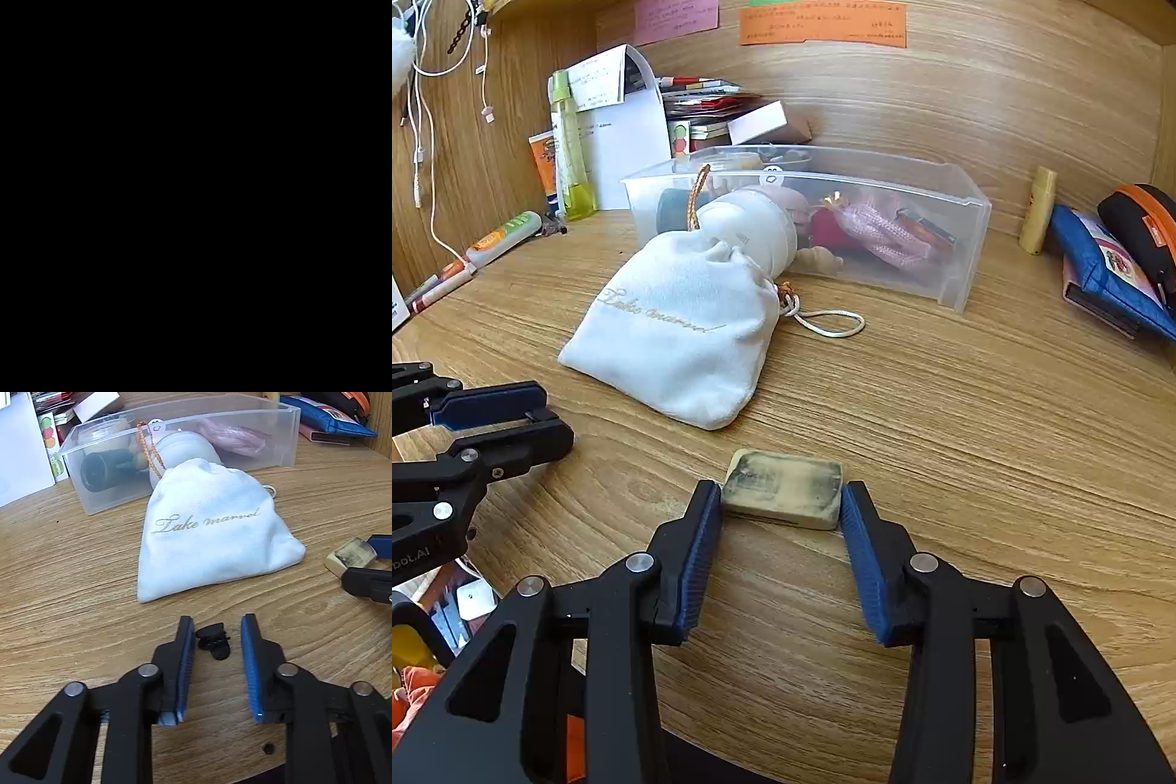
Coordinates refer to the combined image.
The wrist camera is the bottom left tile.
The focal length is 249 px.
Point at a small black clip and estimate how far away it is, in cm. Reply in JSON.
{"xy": [213, 642], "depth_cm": 11.9}
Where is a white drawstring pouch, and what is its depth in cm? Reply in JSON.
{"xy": [215, 530], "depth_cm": 15.3}
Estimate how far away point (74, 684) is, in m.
0.064
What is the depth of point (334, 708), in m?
0.062
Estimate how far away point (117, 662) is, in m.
0.116
